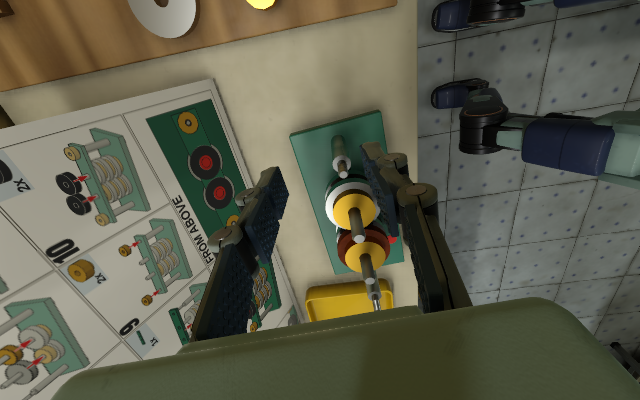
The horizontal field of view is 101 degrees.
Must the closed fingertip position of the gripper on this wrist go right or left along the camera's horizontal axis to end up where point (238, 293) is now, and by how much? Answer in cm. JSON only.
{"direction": "left", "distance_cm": 3.4}

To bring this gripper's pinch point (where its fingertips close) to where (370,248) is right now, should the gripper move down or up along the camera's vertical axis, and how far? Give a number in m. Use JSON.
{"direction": "down", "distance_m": 0.061}

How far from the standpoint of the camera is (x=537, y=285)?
4.955 ft

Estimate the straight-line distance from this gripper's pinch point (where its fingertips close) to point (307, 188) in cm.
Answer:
14.4

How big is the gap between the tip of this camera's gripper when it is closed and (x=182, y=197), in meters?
0.15

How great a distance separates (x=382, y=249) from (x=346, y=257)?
39 mm

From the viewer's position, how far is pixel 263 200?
14.5 centimetres

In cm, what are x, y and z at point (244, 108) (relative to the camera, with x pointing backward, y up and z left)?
(-28.5, 9.9, 8.1)

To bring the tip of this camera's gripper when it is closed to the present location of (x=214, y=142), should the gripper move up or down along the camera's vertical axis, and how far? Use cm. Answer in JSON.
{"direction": "up", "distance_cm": 4.9}

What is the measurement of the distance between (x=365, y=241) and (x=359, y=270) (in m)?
0.04

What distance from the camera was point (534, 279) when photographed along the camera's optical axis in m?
1.49

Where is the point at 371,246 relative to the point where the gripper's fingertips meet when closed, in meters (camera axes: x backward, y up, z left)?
(-0.106, -0.059, -0.052)

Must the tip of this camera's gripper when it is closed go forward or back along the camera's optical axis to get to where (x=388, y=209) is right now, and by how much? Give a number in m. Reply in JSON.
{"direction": "back", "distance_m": 0.053}

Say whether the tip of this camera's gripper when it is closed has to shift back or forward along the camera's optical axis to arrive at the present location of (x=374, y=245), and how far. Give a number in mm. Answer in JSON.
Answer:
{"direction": "forward", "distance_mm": 105}

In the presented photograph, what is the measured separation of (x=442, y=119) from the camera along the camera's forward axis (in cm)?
106.7

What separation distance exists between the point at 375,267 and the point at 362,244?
0.04m

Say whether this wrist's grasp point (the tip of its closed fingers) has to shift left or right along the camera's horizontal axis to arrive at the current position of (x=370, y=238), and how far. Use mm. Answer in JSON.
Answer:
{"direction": "right", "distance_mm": 51}

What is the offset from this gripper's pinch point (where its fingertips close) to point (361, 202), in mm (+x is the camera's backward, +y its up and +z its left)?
(-92, -13, -39)

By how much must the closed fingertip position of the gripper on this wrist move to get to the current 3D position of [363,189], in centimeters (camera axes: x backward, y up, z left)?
(-9.7, 0.0, -4.2)

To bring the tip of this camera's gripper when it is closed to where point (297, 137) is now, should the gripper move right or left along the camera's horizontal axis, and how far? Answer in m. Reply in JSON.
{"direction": "left", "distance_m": 0.026}
